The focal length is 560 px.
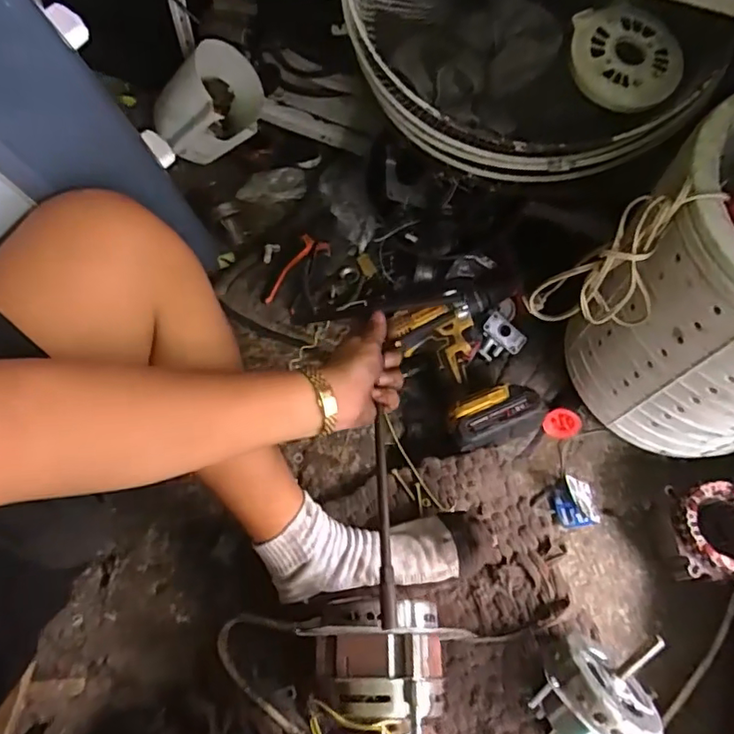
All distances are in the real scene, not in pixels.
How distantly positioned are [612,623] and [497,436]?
0.247 meters

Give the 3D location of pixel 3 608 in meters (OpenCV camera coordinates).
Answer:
(-0.250, 0.166, 0.382)

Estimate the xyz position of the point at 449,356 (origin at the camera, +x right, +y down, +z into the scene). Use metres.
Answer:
(0.107, -0.013, 0.738)

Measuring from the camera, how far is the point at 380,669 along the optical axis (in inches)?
19.42

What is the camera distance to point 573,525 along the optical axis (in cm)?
68.9

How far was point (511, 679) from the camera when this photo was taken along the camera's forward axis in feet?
2.021

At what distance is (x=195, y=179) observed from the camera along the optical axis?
0.928 metres

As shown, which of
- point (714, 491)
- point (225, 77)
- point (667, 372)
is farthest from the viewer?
point (225, 77)

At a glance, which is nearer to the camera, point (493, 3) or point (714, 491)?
point (493, 3)

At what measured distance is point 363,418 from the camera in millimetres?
495

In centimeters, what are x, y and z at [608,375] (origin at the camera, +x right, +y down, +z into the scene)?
(27.5, 1.0, 64.9)

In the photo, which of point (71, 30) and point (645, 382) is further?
point (645, 382)

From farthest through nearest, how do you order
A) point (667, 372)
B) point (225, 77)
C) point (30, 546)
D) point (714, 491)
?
point (225, 77)
point (714, 491)
point (667, 372)
point (30, 546)

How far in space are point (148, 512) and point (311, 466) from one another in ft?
0.680

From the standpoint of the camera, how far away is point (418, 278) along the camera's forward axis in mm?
812

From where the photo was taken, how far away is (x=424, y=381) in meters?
0.752

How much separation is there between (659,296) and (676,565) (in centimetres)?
32.0

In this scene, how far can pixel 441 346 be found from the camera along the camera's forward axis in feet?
2.464

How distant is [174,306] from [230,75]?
616 millimetres

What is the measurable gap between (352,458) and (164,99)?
60.6 centimetres

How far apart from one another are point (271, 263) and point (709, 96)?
22.35 inches

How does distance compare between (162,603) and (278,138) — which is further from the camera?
(278,138)

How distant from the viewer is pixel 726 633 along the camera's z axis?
641 mm
